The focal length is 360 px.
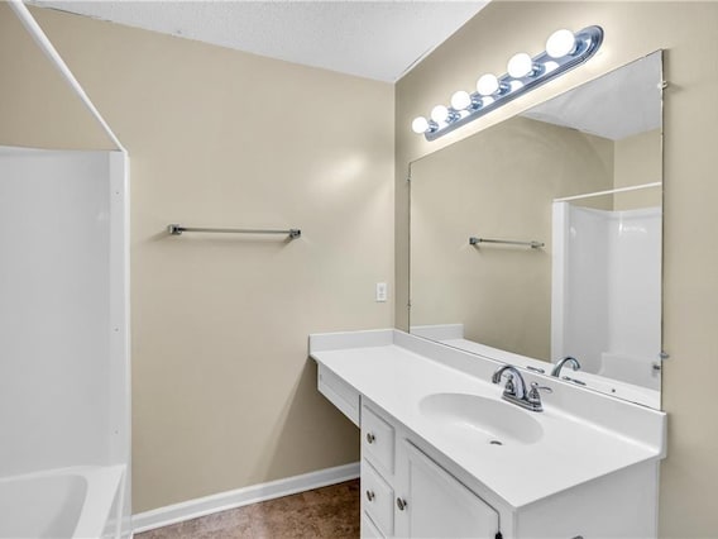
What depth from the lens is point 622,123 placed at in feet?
3.71

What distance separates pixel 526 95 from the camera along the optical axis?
143 centimetres

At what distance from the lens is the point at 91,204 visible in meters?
1.44

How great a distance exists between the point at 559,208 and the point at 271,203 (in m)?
1.30

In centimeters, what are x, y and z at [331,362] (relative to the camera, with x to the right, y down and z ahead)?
(-14, 46, 178)

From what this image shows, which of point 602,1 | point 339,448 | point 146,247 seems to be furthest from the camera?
point 339,448

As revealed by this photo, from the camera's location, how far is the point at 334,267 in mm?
2029

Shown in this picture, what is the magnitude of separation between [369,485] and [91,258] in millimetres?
1407

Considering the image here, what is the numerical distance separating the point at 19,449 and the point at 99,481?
1.16ft

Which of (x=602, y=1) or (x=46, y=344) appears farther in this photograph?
(x=46, y=344)

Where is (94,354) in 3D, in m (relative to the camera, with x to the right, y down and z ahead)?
(-1.09, 0.35, 1.44)

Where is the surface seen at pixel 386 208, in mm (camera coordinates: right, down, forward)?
(159, -368, 2181)

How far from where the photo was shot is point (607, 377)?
117 centimetres

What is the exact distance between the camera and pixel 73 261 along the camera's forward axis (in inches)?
55.7

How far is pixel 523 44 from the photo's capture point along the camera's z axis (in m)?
1.40

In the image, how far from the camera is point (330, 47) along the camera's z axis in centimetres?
180

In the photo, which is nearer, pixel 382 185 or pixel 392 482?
pixel 392 482

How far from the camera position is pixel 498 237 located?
158cm

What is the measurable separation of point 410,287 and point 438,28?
1.28 meters

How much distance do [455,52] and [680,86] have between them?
1013 millimetres

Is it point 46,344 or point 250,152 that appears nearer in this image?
point 46,344

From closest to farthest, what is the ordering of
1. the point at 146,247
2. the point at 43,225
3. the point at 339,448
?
the point at 43,225 → the point at 146,247 → the point at 339,448

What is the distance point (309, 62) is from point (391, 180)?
78 cm
